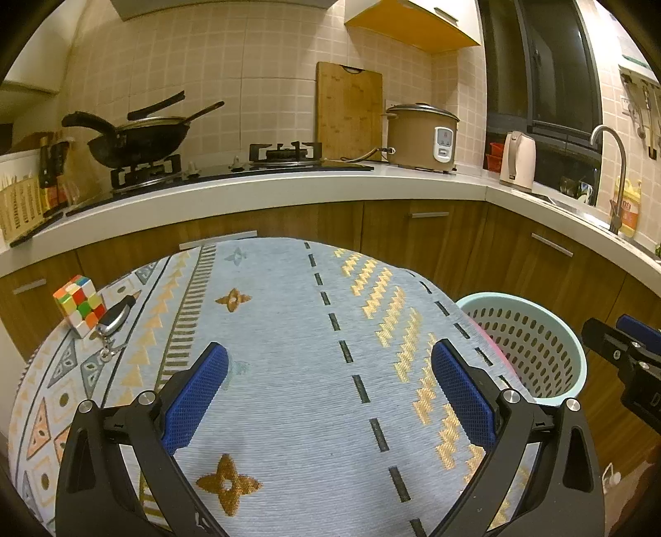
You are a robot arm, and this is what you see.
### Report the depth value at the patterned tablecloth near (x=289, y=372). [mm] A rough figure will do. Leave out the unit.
194

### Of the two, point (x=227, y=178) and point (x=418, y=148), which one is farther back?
point (x=418, y=148)

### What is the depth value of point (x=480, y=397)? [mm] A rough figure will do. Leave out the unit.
66

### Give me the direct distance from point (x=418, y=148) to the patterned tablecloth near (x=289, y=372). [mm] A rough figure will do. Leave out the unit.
804

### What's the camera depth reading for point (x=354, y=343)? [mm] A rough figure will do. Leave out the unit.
221

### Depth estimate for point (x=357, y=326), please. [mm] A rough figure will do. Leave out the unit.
242

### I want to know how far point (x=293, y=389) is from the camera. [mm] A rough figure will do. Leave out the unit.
180

